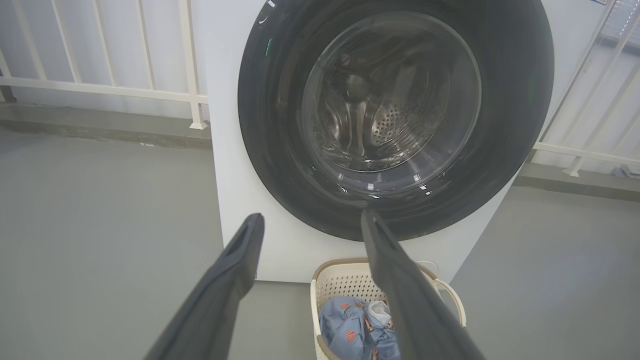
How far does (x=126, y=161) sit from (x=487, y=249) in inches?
56.21

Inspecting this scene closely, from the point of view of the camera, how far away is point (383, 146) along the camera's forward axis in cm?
48.3

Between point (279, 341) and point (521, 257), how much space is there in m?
0.82

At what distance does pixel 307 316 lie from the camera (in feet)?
1.85

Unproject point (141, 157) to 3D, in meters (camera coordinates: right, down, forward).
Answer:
(-0.769, -0.067, 1.068)

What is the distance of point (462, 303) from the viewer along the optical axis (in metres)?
0.64

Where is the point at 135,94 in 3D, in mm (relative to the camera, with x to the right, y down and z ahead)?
(-833, -357, 1108)

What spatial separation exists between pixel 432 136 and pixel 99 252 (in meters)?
0.85

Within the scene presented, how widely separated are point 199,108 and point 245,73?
3.101 ft

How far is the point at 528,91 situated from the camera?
0.35 meters

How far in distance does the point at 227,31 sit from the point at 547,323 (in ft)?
3.15

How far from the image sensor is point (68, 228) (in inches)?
26.98

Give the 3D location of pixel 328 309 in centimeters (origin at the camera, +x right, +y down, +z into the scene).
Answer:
(1.9, 28.6, 51.9)

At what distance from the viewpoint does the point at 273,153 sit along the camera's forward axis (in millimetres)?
403

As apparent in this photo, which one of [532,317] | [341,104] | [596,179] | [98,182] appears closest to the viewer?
[341,104]

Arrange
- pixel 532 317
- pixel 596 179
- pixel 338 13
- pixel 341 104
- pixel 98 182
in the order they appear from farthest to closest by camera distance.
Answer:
pixel 596 179
pixel 98 182
pixel 532 317
pixel 341 104
pixel 338 13

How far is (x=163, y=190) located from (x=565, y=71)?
43.57 inches

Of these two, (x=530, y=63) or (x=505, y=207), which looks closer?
(x=530, y=63)

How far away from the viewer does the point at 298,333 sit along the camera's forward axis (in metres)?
0.53

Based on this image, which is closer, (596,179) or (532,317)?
(532,317)

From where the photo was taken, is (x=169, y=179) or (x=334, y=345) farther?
(x=169, y=179)

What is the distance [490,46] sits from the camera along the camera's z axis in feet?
1.08

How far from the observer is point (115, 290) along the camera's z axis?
0.55 metres
